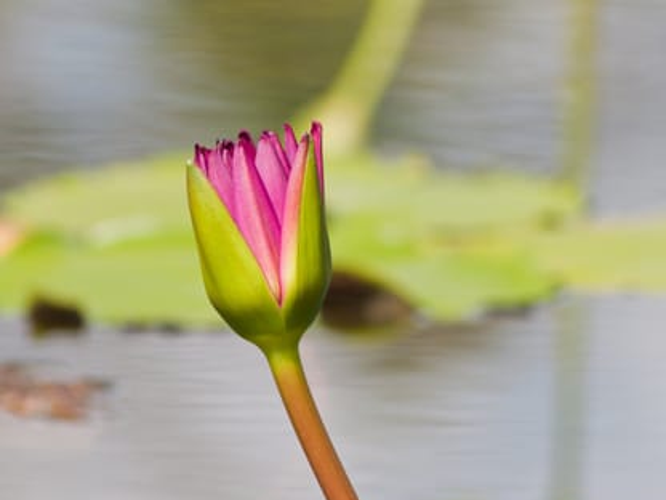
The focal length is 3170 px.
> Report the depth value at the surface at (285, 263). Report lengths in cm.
approximately 91.6 cm
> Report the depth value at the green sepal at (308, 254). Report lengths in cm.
approximately 91.7 cm
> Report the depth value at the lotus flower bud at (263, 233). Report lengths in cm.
approximately 91.0 cm
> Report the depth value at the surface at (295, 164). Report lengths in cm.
approximately 90.8 cm
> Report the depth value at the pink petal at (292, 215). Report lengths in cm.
approximately 91.2 cm
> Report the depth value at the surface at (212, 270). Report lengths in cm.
approximately 91.4 cm
